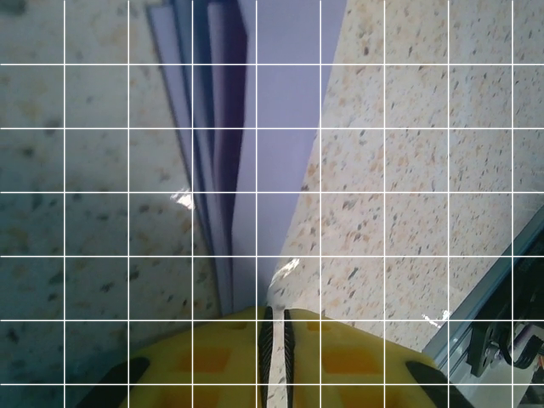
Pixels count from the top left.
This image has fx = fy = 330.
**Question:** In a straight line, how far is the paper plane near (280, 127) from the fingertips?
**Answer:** 5.5 centimeters

